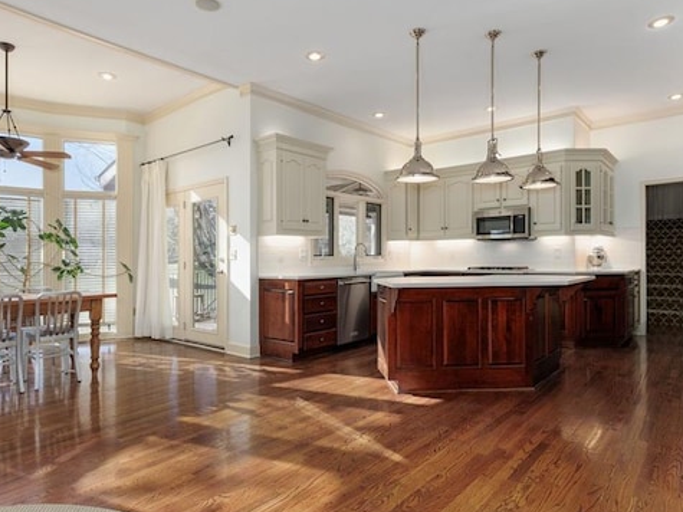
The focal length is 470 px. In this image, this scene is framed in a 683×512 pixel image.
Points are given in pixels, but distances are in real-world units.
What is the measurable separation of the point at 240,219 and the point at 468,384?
9.82 feet

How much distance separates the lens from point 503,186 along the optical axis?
663cm

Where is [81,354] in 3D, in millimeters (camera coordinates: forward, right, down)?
(5371, -3077, 1165)

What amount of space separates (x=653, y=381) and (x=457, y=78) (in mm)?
3494

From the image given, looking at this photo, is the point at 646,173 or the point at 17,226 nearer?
the point at 17,226

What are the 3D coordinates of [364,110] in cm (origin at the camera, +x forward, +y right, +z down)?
(613, 29, -190)

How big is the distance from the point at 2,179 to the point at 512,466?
651 centimetres

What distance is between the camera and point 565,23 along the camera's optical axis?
13.1 ft

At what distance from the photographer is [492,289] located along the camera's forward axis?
391 cm

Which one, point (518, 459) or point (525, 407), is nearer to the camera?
point (518, 459)

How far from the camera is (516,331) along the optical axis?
12.8ft

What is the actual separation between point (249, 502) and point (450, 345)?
228 cm

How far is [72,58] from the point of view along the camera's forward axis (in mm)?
4717

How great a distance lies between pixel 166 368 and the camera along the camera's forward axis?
470 centimetres

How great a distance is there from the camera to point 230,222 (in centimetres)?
541

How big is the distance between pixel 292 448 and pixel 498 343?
203 centimetres

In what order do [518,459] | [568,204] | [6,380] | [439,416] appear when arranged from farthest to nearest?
1. [568,204]
2. [6,380]
3. [439,416]
4. [518,459]

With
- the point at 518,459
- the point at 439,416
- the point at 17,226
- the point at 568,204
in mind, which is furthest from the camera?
the point at 568,204

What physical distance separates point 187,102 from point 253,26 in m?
2.45

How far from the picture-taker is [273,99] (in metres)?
5.51

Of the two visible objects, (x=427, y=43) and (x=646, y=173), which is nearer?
(x=427, y=43)

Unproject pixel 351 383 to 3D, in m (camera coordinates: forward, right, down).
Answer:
(4.19, 0.09, 1.15)

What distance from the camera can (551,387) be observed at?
159 inches
